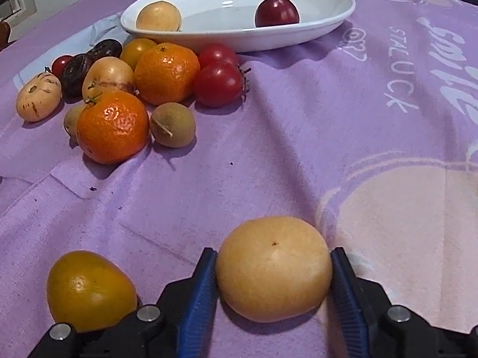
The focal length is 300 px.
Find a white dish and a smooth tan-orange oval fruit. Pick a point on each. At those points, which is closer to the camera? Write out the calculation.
White dish: pixel (217, 6), depth ~ 34.5 cm
Smooth tan-orange oval fruit: pixel (272, 262), depth ~ 10.2 cm
Comparison: 10.2 < 34.5
Closer: smooth tan-orange oval fruit
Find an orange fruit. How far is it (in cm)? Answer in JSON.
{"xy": [166, 70], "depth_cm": 18.4}
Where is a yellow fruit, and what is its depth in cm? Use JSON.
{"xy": [88, 293], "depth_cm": 9.0}
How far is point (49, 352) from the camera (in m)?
0.052
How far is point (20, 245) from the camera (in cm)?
12.9
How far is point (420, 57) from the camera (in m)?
0.271
